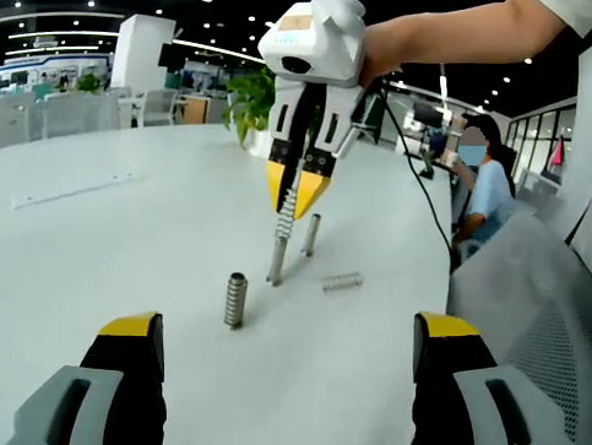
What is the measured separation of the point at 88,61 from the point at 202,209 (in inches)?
258.09

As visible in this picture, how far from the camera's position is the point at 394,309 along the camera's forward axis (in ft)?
0.92

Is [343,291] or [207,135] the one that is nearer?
[343,291]

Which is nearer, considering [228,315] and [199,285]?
[228,315]

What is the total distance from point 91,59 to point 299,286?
6813 mm

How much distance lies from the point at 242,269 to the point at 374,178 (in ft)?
2.17

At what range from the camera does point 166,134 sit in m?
0.87

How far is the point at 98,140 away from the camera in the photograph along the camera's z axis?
2.176 ft

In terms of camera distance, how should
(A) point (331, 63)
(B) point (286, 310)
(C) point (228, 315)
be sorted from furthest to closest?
(B) point (286, 310)
(C) point (228, 315)
(A) point (331, 63)

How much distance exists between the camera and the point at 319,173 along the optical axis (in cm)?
21.6

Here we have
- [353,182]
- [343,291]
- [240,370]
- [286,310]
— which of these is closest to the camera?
[240,370]

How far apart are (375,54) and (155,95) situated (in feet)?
10.63

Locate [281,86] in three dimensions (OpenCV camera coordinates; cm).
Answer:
(-1.2, -12.3, 21.3)

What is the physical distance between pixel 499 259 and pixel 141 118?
3.31 meters

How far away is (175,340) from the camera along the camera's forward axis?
187mm

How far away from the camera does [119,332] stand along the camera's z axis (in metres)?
0.08

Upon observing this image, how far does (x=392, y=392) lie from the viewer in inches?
7.01

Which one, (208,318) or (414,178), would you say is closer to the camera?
(208,318)

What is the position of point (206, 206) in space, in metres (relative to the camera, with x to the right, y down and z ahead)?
(-0.150, -0.026, 0.417)

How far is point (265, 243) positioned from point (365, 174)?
2.012 ft

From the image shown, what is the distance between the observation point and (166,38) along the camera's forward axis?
13.494ft

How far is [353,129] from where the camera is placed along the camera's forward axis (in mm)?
200

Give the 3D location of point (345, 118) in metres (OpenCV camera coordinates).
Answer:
(0.041, -0.084, 0.196)
